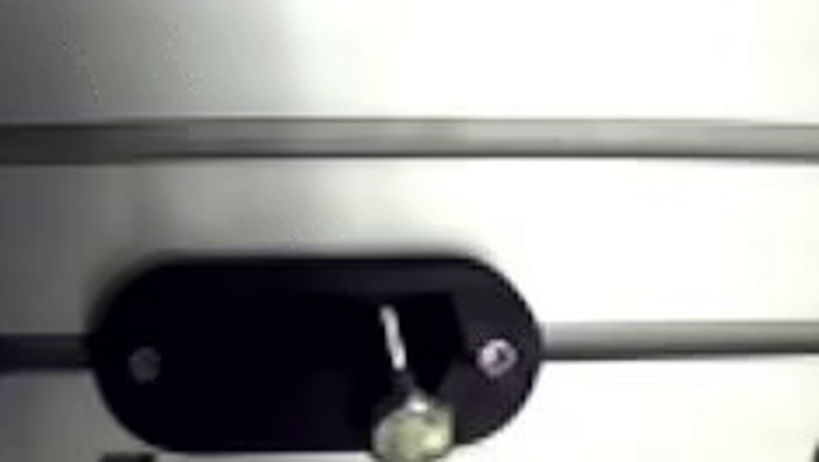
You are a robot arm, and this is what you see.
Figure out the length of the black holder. Around 10.3 centimetres
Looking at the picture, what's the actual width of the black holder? Around 4.3 centimetres
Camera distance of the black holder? Around 30.5 centimetres
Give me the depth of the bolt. Around 26.8 centimetres
